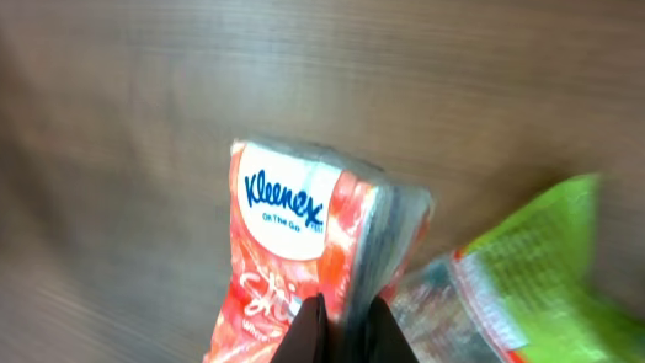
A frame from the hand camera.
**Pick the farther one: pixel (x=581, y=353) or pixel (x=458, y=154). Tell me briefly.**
Given pixel (x=581, y=353) and pixel (x=458, y=154), the farther one from the lens is pixel (x=458, y=154).

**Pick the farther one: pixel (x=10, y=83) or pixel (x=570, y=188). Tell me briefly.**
Given pixel (x=10, y=83) and pixel (x=570, y=188), the farther one from the lens is pixel (x=10, y=83).

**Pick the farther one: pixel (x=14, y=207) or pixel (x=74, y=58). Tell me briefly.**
Given pixel (x=14, y=207) and pixel (x=74, y=58), the farther one from the lens is pixel (x=14, y=207).

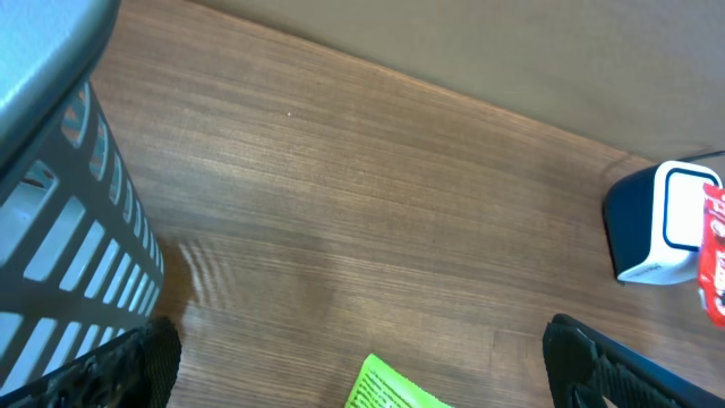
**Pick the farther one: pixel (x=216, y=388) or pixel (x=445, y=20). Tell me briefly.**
Given pixel (x=216, y=388) and pixel (x=445, y=20), the farther one from the lens is pixel (x=445, y=20).

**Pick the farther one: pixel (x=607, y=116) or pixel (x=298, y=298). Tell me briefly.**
Given pixel (x=607, y=116) and pixel (x=298, y=298), the farther one from the lens is pixel (x=607, y=116).

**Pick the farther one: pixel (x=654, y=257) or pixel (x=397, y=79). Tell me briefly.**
Given pixel (x=654, y=257) and pixel (x=397, y=79), the farther one from the lens is pixel (x=397, y=79).

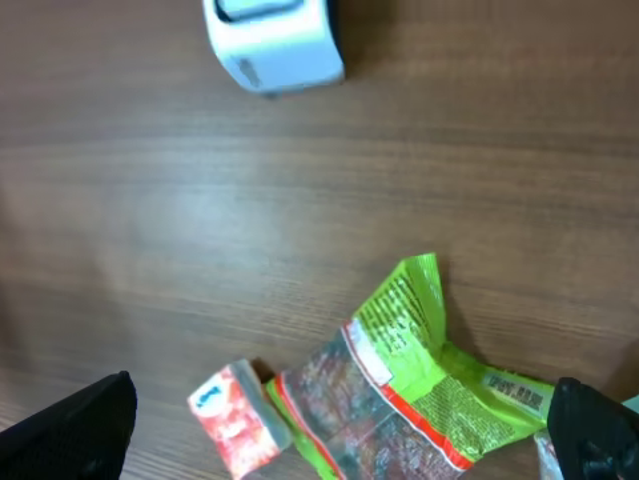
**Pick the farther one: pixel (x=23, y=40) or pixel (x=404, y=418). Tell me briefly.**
Given pixel (x=23, y=40) and pixel (x=404, y=418), the farther one from the lens is pixel (x=23, y=40).

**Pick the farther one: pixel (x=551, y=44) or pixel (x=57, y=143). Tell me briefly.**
Given pixel (x=551, y=44) and pixel (x=57, y=143), the farther one from the lens is pixel (x=57, y=143).

